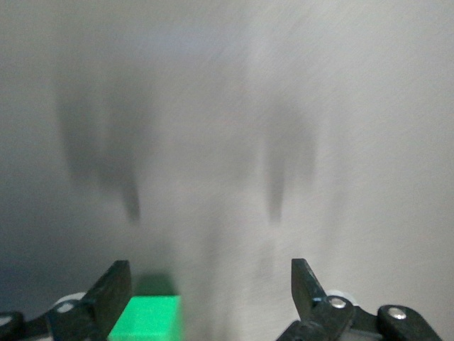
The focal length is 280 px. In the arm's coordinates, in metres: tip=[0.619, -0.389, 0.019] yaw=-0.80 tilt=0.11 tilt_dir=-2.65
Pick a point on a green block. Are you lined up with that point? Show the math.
Green block: at (150, 317)
Going straight down, the gripper lands at: (215, 258)
Error right in the image ≈ -0.041 m
Error up in the image ≈ -0.030 m
Image right, in the arm's axes = (cos(yaw), sin(yaw)) = (cos(-0.80), sin(-0.80)) = (0.697, -0.717)
Image up, in the arm's axes = (-sin(yaw), cos(yaw)) = (0.717, 0.697)
Move = error right × image right + error up × image up = -0.041 × (0.697, -0.717) + (-0.030) × (0.717, 0.697) = (-0.050, 0.008) m
Goal = tip + move = (0.619, -0.389) + (-0.050, 0.008) = (0.569, -0.381) m
Distance to move = √((-0.050)² + 0.008²) = 0.051 m
Lined up (within 0.02 m)? 0.051 ≥ 0.02, so no
